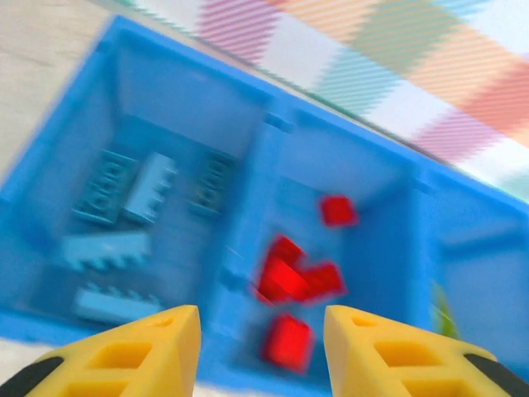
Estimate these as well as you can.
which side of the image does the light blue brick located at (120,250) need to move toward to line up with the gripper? right
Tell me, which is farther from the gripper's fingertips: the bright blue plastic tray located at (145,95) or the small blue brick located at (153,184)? the bright blue plastic tray
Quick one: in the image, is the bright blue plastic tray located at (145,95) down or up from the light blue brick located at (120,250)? up
